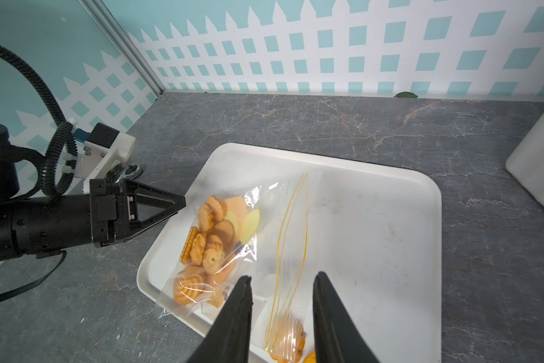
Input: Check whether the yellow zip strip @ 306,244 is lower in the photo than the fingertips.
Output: no
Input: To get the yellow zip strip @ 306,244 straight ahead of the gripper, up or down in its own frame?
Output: down
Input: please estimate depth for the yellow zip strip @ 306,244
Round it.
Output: around 28 centimetres
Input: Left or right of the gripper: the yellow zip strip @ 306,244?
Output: right
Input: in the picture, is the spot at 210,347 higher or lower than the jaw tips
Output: lower
